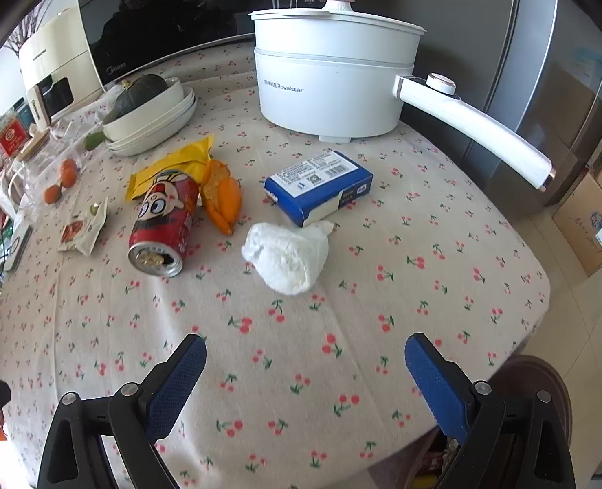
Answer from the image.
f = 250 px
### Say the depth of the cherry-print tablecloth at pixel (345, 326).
About 17.1cm.

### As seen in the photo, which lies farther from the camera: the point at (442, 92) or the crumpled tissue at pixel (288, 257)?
The point at (442, 92).

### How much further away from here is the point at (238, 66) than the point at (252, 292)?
About 21.8cm.

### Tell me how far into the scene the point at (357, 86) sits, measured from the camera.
About 24.4cm.

